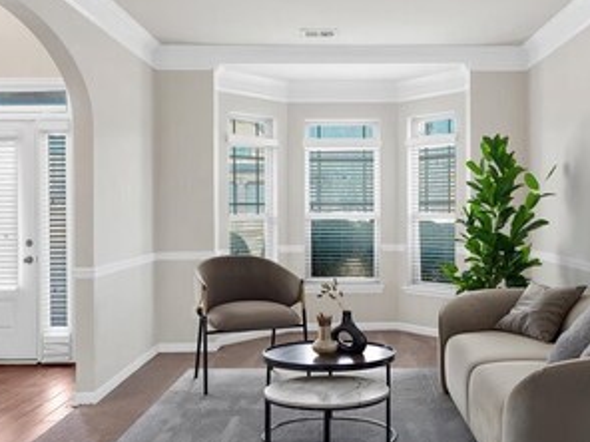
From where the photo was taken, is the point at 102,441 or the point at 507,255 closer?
the point at 102,441

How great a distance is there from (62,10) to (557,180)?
12.2 ft

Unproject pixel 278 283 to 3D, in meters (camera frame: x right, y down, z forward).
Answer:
(-0.12, 0.49, 5.94)

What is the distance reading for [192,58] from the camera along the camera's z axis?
677cm

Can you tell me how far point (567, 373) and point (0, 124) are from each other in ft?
16.9

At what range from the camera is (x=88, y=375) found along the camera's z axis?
206 inches

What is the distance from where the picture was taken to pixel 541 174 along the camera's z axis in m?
6.27

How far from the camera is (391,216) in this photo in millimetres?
8047

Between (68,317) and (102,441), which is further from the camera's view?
(68,317)

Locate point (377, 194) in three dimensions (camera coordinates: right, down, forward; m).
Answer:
(0.88, -0.28, 8.05)

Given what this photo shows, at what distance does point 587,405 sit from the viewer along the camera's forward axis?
9.08 ft

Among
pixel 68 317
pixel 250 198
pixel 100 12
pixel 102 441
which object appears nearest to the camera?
pixel 102 441

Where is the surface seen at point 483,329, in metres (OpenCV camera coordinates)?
(1.21, 0.70, 4.83)

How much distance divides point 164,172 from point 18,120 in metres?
1.23

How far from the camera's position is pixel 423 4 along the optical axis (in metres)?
5.32

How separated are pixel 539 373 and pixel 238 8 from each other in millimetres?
3640

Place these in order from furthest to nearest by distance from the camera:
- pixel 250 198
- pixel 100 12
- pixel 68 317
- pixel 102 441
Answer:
1. pixel 250 198
2. pixel 68 317
3. pixel 100 12
4. pixel 102 441

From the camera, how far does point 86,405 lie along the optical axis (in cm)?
518

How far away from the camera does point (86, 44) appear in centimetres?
513

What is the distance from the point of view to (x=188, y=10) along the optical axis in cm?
560

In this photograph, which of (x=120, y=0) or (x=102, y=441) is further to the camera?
(x=120, y=0)

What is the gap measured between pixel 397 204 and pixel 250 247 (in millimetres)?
1630

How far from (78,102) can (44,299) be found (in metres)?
2.02
